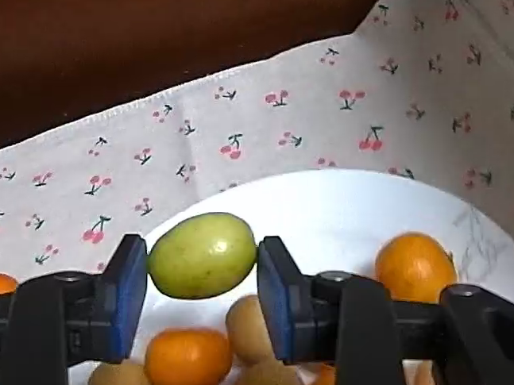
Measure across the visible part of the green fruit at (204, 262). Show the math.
Actual size ≈ 2.1 cm
Edges: (188, 218), (217, 296)
Size in pixels = sqrt((217 - 188)^2 + (296 - 218)^2) = 83 px
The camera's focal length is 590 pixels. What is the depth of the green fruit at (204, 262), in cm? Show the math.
Depth = focal length * actual size / size in pixels = 590 * 2.1 / 83 = 14.9 cm
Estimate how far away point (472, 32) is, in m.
0.268
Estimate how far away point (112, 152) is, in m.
0.357
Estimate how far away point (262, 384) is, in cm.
18.6
